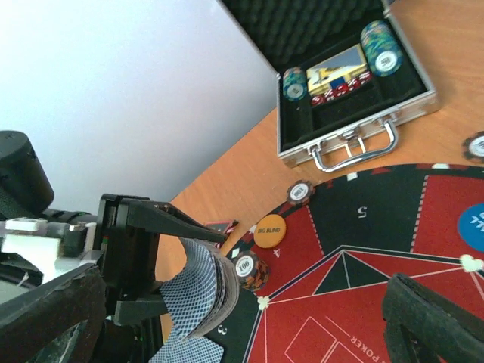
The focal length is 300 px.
<question>What's the horizontal offset of the blue button from the tool tip in this view in m? Positive means right.</question>
<answer>0.203</answer>
<question>In the direction the fingers point, how far is the blue button ahead of the jaws in m?</question>
<answer>0.149</answer>
